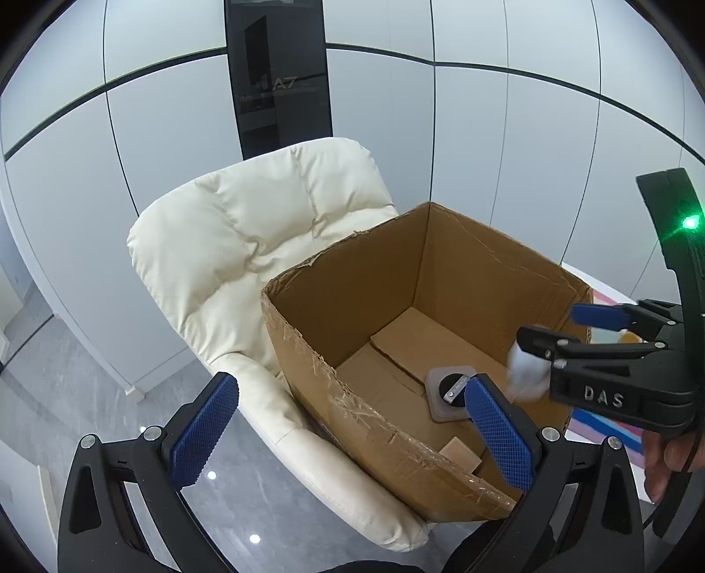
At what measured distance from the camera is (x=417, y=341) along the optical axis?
0.457 meters

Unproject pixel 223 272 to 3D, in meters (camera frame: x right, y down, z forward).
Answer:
(-0.189, -0.038, 0.371)

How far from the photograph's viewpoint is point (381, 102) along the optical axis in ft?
3.179

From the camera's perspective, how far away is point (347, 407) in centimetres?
17.8

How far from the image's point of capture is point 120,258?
1.933ft

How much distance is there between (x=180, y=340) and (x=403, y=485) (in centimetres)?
98.7

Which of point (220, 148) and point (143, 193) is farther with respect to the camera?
point (220, 148)

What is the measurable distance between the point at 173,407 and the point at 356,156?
1023mm

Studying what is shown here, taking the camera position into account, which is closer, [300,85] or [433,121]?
[300,85]

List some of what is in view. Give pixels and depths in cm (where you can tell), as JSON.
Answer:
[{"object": "container", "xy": [527, 375]}, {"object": "cream padded chair", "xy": [247, 247], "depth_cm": 42.3}]

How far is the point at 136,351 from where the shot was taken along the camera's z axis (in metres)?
0.749

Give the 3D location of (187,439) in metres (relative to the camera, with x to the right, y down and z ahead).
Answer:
(-0.050, 0.043, 0.063)

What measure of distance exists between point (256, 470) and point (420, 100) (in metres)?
1.753

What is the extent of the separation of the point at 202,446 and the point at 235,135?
87.3 centimetres

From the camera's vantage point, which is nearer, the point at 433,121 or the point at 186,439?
the point at 186,439

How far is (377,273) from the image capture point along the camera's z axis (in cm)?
37.5

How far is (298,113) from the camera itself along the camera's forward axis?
77.4cm

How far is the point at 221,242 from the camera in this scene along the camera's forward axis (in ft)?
1.209
